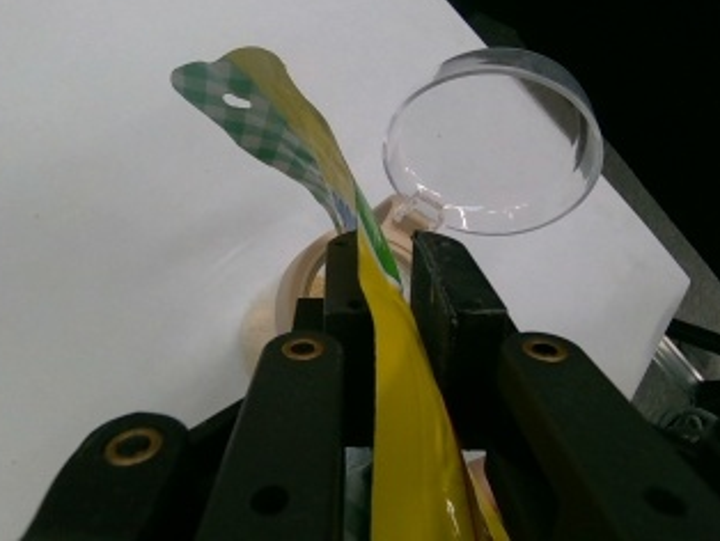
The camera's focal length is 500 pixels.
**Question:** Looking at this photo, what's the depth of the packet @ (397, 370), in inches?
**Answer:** 3.1 inches.

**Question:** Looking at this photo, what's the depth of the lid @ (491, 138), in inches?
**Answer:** 7.6 inches.

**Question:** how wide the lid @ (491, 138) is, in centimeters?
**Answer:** 8.0 centimeters.

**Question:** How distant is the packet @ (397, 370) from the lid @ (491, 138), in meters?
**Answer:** 0.141 meters.

